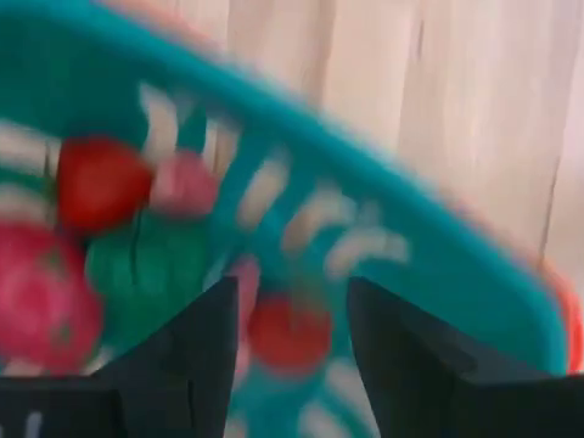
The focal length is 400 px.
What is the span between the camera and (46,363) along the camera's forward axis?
0.145 meters

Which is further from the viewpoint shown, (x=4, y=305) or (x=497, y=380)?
(x=4, y=305)

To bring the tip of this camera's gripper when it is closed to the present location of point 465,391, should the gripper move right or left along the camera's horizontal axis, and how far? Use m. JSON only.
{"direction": "right", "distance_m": 0.023}

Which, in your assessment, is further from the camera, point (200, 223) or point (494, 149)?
point (494, 149)

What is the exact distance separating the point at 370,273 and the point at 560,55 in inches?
6.12

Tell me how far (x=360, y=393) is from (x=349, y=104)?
15.4cm

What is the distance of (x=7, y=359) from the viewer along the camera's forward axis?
0.148 meters

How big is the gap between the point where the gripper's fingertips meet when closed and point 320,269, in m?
0.099

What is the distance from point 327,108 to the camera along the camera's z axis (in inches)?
7.96

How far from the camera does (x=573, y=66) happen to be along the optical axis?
0.224 meters

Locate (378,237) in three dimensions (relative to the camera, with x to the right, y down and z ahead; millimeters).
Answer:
(45, 10, 212)

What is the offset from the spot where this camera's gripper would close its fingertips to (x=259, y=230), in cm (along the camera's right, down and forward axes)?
(-1.9, -1.3, 9.1)

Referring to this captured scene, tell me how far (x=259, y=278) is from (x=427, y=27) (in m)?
0.155

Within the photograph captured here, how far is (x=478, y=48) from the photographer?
0.213m

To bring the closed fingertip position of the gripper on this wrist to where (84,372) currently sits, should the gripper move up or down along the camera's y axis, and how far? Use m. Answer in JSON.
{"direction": "down", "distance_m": 0.046}

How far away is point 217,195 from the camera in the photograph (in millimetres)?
190

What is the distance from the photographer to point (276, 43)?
195mm

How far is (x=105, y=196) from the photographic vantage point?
157 mm

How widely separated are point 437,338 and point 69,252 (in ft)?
0.472

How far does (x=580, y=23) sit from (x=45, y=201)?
0.284m

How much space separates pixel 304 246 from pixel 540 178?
13.6 cm

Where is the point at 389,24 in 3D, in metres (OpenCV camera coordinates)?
(0.049, -0.099, 0.204)

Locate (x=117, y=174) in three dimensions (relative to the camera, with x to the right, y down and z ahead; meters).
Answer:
(-0.074, -0.019, 0.161)

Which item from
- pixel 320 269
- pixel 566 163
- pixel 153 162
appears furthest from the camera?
pixel 566 163

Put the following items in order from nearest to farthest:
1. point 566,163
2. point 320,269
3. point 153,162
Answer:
point 153,162, point 320,269, point 566,163

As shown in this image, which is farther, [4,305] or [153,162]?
[153,162]

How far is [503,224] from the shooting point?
0.225 m
